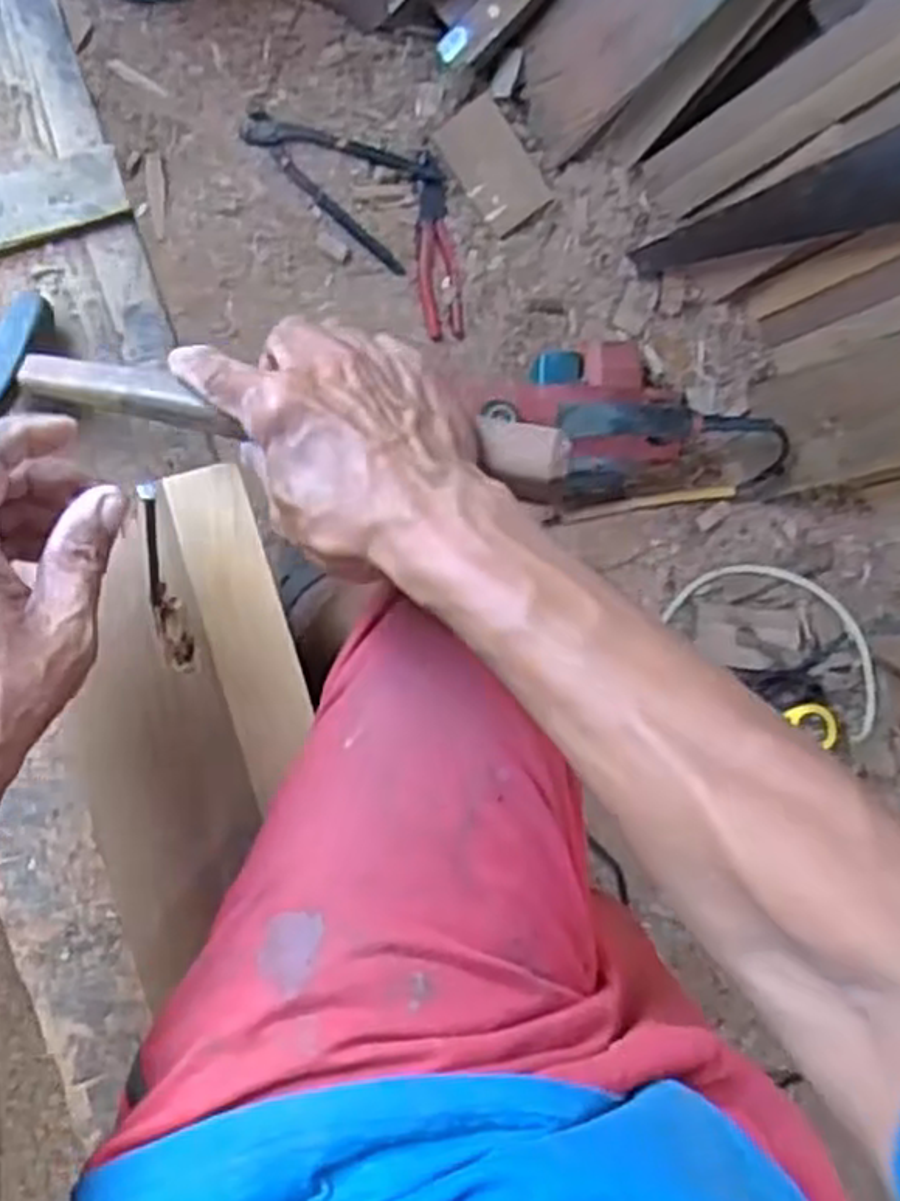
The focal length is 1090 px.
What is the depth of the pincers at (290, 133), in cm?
115.4
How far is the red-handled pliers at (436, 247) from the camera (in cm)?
118.7
